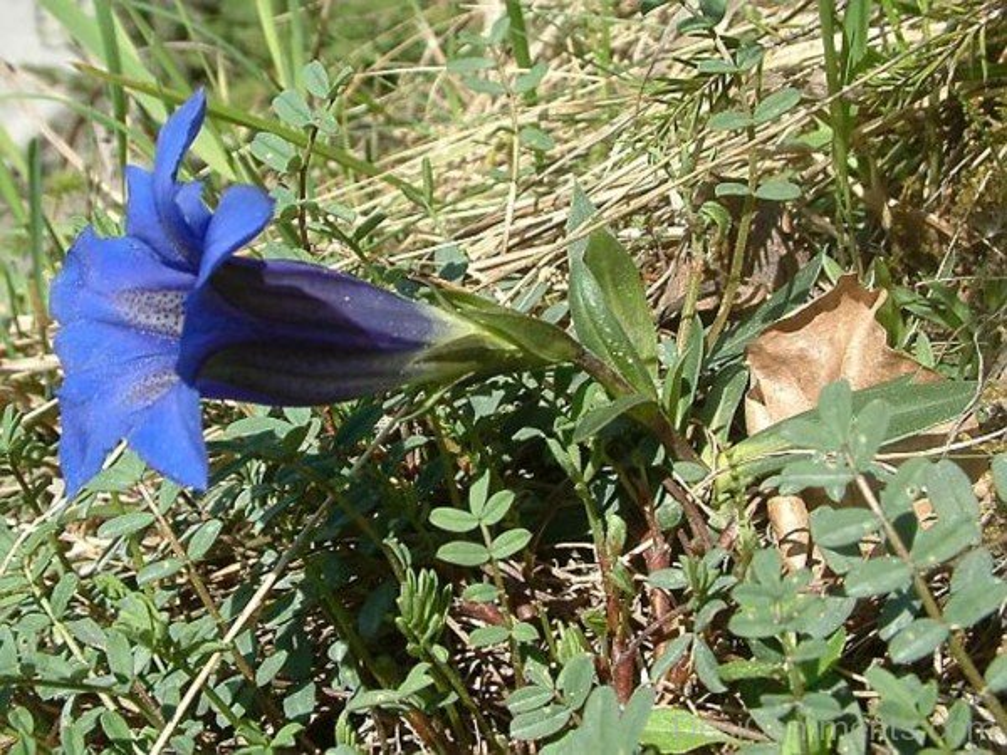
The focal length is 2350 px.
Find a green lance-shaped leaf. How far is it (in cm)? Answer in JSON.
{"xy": [900, 425], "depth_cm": 27.4}
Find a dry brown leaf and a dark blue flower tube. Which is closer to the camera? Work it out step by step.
Dry brown leaf: at (809, 369), depth ≈ 28.9 cm
Dark blue flower tube: at (220, 324), depth ≈ 25.3 cm
Depths: 25.3 < 28.9
Answer: dark blue flower tube
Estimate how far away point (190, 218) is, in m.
0.258
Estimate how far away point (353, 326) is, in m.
0.265
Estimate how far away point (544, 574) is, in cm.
29.2
